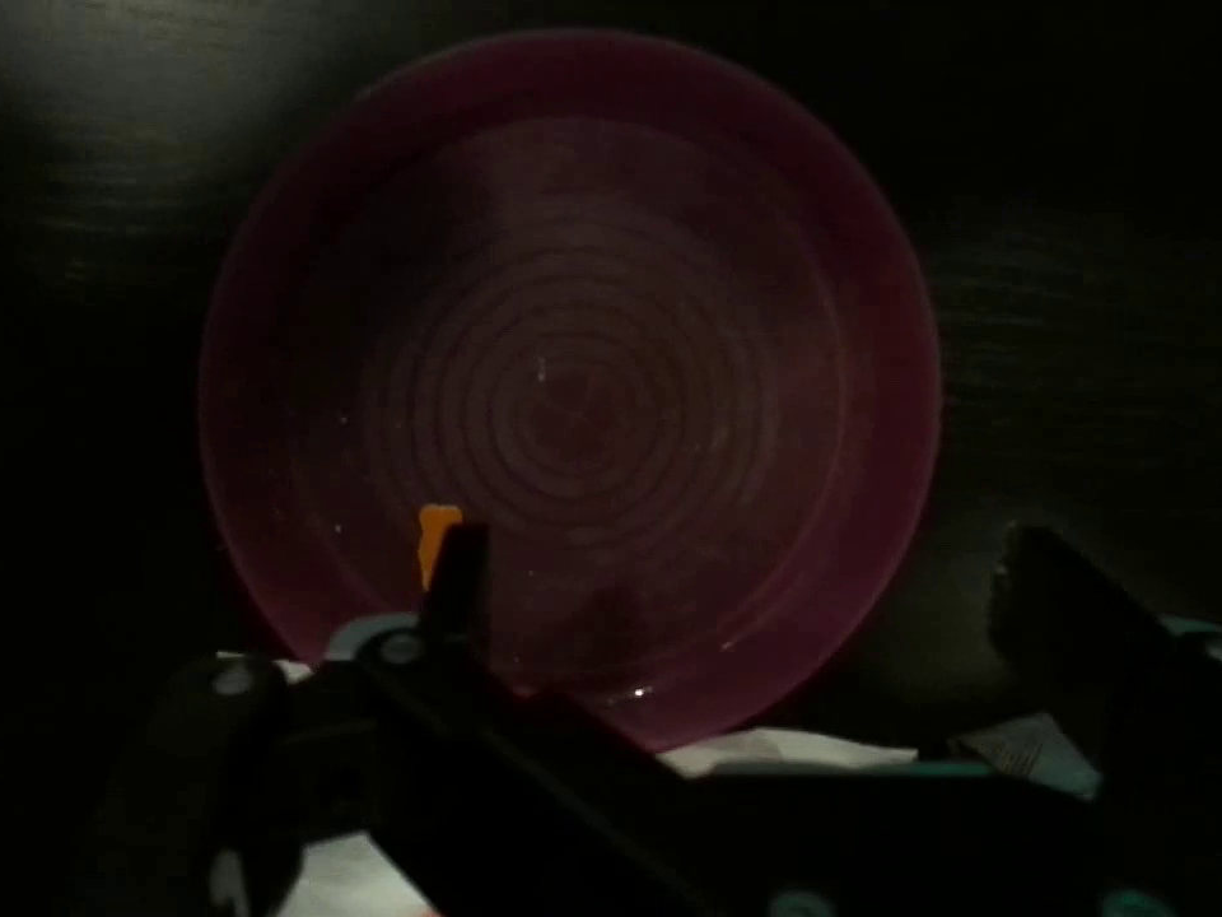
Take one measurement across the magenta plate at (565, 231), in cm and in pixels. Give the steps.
Actual size ~ 19.6 cm
Edges: (216, 284), (932, 462)
Size in the image = sqrt((932 - 216)**2 + (462 - 284)**2) = 738 px
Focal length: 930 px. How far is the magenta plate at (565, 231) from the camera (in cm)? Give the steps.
Depth = focal length * actual size / size in the image = 930 * 19.6 / 738 = 24.7 cm
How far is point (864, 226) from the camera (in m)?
0.246
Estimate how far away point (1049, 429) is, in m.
0.269
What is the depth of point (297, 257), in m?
0.237
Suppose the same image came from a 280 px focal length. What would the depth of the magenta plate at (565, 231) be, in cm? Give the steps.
Depth = focal length * actual size / size in the image = 280 * 19.6 / 738 = 7.4 cm
